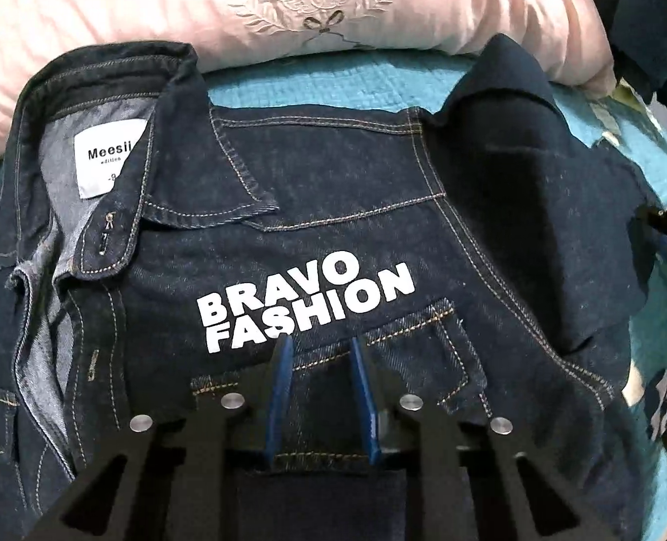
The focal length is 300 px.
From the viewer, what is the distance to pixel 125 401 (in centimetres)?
9.1

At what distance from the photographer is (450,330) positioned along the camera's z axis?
0.115 m

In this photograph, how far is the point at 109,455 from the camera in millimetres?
46

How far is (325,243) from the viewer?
0.134 m

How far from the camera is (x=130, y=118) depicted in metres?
0.142

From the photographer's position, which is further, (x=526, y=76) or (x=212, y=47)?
(x=212, y=47)

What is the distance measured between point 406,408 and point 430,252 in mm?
81

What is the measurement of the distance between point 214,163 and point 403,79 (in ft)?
0.570

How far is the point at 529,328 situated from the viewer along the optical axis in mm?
110

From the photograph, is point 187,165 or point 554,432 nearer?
point 554,432

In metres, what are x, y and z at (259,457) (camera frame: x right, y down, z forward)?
(-0.017, 0.044, 0.060)

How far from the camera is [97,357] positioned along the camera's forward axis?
9.7 cm

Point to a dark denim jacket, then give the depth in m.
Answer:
(321, 229), 0.138 m

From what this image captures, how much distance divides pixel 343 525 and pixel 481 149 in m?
0.180

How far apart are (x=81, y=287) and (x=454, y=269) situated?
6.90 inches

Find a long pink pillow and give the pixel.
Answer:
(173,3)

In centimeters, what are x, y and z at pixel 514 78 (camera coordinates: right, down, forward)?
(9.8, -10.2, 11.5)

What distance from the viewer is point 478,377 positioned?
10.4cm
